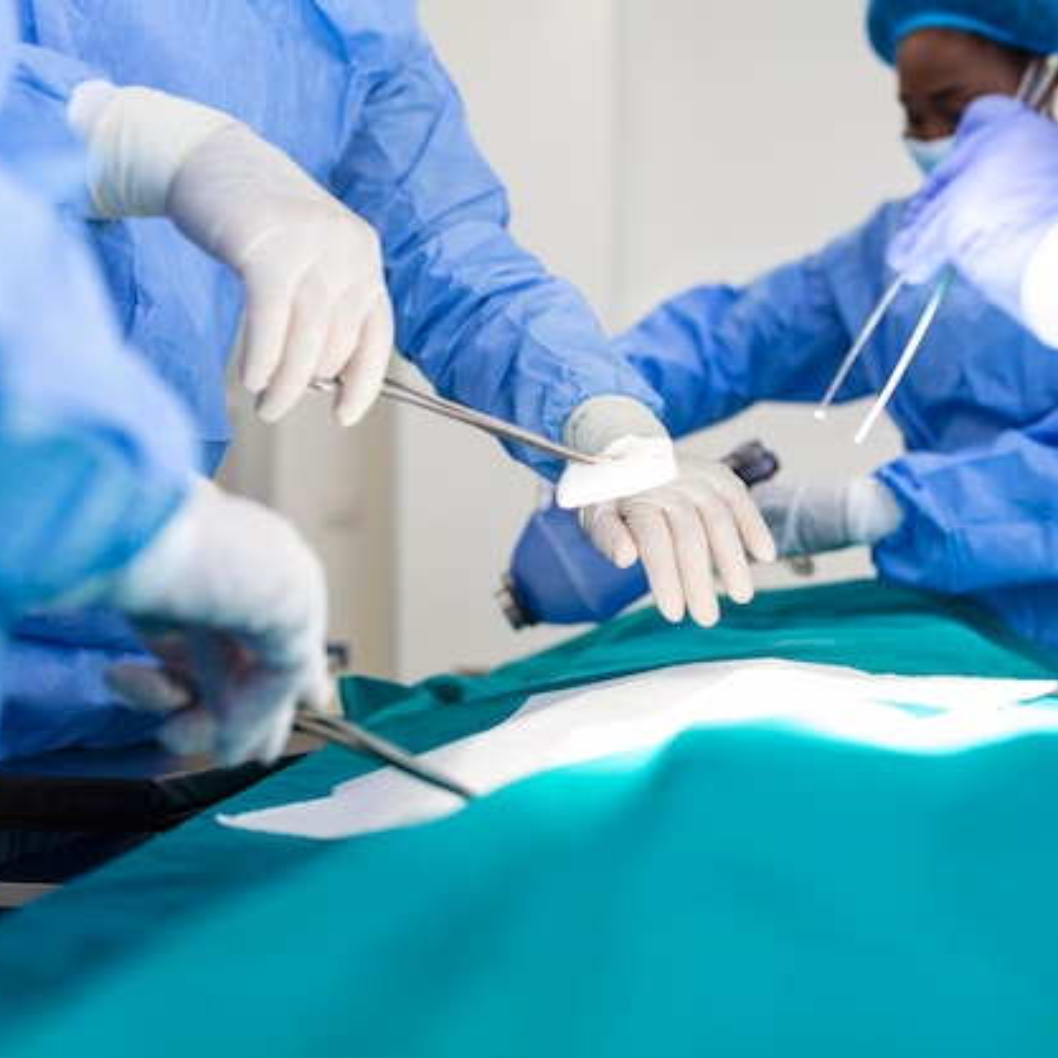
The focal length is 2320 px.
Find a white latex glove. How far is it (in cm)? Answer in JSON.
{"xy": [252, 239], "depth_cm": 134.3}
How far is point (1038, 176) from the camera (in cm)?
159.7
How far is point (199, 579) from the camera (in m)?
1.16
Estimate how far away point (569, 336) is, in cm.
179.3
